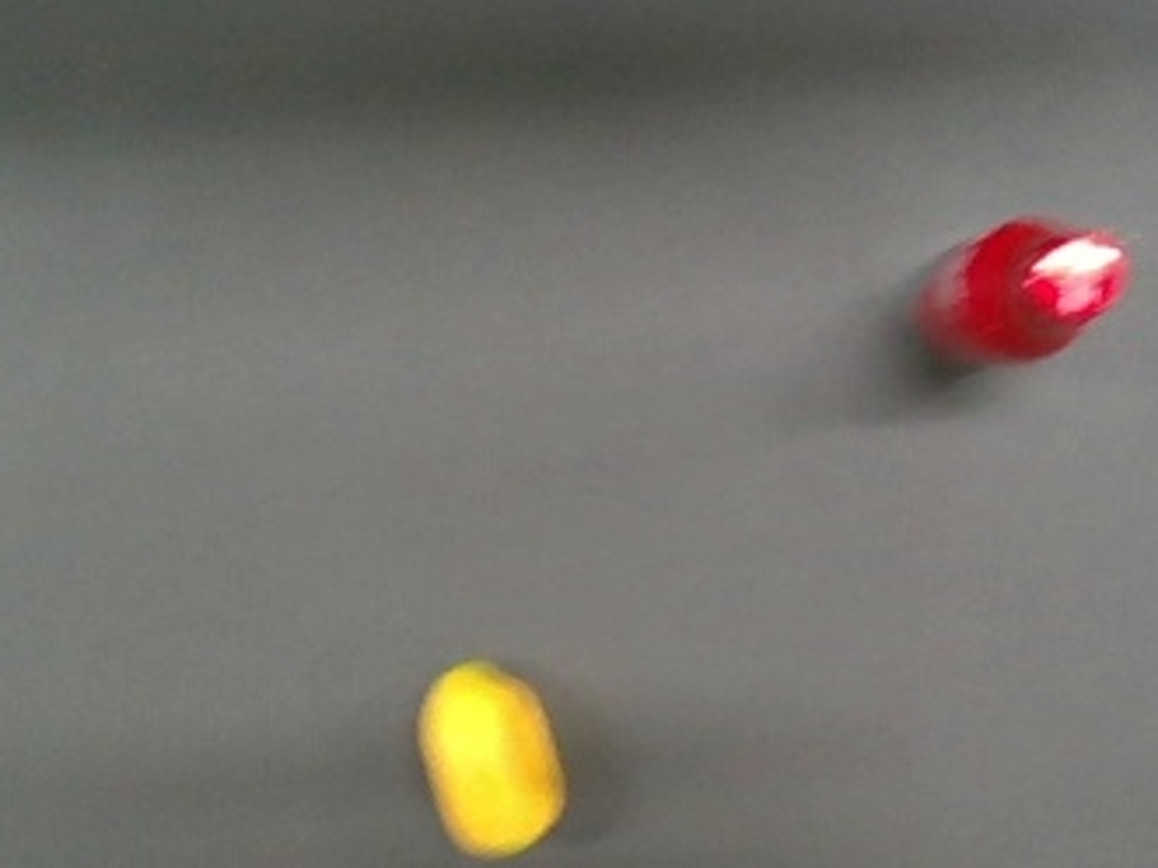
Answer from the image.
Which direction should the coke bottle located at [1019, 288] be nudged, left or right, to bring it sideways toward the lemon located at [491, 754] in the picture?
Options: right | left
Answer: left
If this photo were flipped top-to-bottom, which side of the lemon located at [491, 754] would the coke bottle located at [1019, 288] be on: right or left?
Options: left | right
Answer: right
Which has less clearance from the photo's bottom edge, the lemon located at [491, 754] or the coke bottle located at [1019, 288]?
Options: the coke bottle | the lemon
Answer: the lemon
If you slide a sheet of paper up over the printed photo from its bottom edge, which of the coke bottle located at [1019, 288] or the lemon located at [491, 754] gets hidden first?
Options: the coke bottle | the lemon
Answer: the lemon
